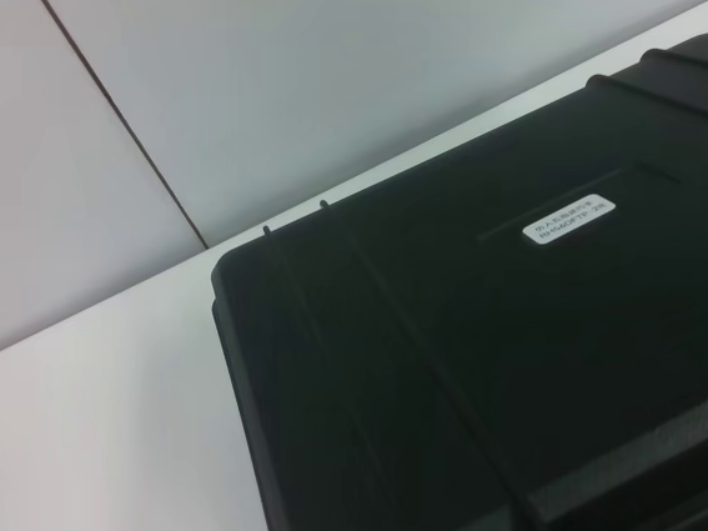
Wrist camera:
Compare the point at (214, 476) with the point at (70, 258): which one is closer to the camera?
the point at (214, 476)

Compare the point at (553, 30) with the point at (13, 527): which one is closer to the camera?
the point at (13, 527)

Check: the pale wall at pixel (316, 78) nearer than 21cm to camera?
no

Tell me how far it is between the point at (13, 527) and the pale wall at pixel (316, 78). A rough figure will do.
26cm

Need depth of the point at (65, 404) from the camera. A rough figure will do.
40cm

